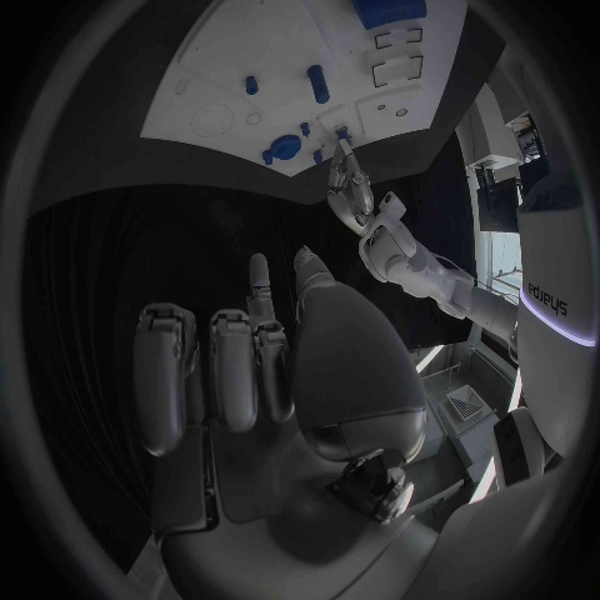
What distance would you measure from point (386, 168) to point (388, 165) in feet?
0.075

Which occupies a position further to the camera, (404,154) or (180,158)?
(404,154)

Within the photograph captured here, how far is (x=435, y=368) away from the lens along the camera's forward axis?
231.5 centimetres

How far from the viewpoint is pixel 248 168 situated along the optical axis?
0.331 metres

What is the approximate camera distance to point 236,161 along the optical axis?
0.952 ft

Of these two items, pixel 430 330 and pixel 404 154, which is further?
pixel 430 330

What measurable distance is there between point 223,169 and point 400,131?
0.401 m

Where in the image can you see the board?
(205,81)

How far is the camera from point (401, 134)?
0.274 m

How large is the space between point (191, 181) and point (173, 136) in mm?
148

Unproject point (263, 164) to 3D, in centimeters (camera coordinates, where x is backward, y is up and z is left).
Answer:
(-33.1, 24.5, 7.5)

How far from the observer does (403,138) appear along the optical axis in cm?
29.1

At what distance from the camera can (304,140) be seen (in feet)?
0.925

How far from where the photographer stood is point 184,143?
181 mm

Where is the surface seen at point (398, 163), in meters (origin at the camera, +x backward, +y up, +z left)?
(-0.446, 0.377, -0.353)

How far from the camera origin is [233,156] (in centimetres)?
26.9

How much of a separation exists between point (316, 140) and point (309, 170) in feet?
0.474
